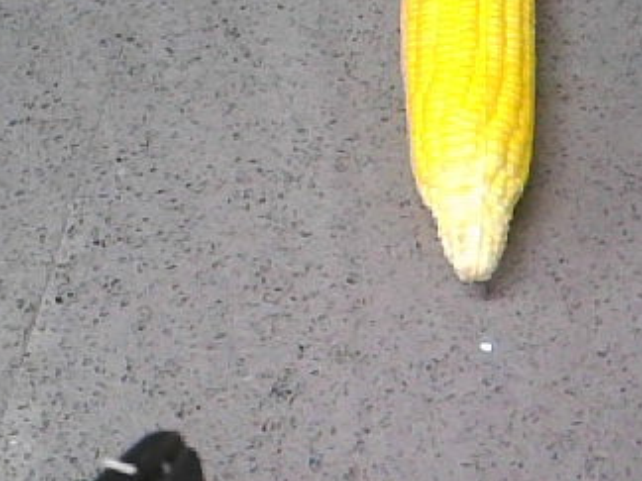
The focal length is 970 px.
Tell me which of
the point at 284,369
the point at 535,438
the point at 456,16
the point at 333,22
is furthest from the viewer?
the point at 333,22

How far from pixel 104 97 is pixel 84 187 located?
4.3cm

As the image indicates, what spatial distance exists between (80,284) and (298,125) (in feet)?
0.324

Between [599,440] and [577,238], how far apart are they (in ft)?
0.249

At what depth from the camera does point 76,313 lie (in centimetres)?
33.6

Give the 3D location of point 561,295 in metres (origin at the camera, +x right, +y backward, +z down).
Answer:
(0.082, -0.325, 0.019)

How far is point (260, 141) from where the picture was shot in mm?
373

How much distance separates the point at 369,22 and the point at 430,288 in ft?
0.433

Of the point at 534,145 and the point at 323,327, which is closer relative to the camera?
the point at 323,327

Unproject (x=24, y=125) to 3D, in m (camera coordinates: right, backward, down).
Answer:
(-0.110, -0.384, -0.043)

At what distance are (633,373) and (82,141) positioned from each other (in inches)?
8.54

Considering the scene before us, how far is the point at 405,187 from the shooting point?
357 mm

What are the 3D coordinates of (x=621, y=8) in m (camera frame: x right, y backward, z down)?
(0.127, -0.401, -0.098)

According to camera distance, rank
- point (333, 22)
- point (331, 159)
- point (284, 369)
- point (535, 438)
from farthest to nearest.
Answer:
point (333, 22)
point (331, 159)
point (284, 369)
point (535, 438)

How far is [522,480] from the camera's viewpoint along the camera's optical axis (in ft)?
0.950

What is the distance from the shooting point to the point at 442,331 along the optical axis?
32.1 cm

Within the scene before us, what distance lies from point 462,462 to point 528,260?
78mm

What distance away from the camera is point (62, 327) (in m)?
0.333

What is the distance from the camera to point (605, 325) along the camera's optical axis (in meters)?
0.317

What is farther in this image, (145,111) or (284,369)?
(145,111)

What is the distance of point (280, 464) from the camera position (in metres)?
0.300

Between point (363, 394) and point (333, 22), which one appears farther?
point (333, 22)

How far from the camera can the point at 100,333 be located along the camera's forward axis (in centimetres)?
33.0
